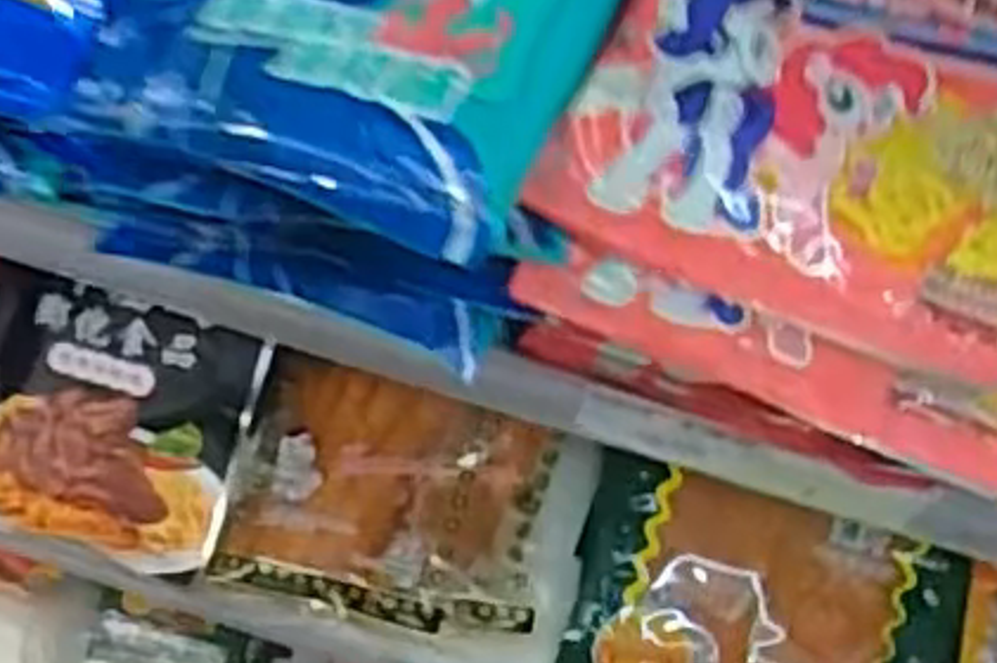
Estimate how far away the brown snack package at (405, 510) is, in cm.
70.5
